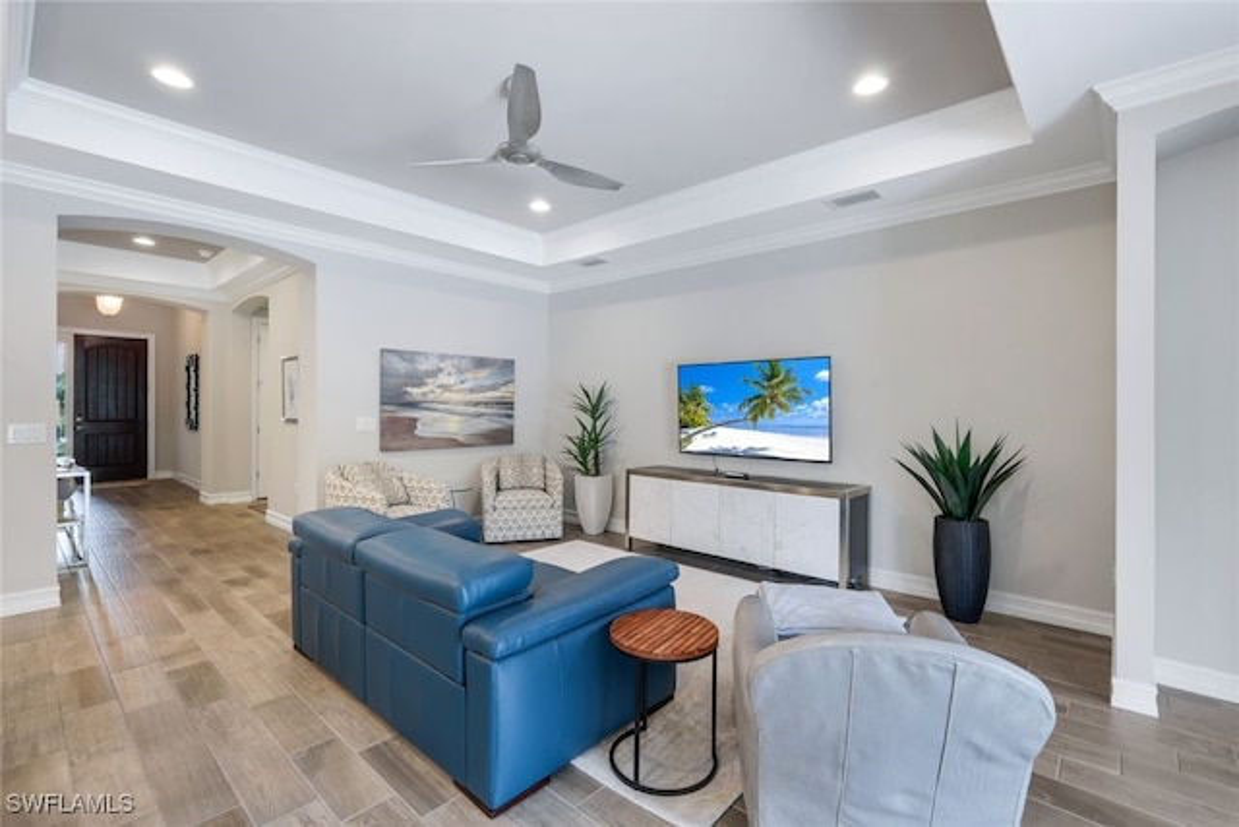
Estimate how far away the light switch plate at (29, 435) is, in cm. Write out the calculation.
Opposite edges: (6, 433), (48, 432)
Actual size: about 26.6 cm
Apparent size = sqrt((48 - 6)^2 + (433 - 432)^2) = 42 px
Focal length: about 570 px
Distance from the camera = focal length * actual size / apparent size = 570 * 26.6 / 42 = 361.0 cm
